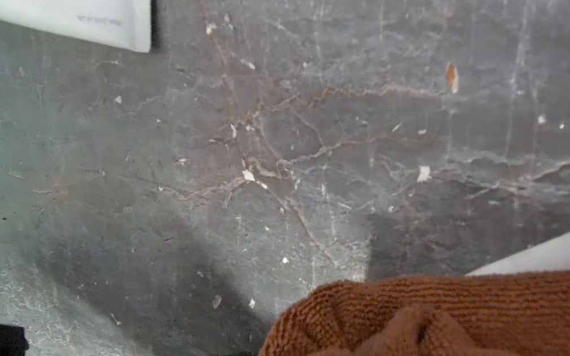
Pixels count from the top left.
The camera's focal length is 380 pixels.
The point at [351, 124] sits 12 centimetres from the camera.
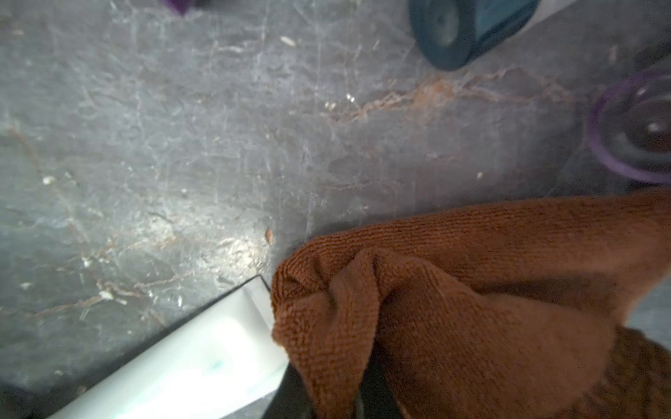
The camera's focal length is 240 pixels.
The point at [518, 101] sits 9 centimetres from the camera.
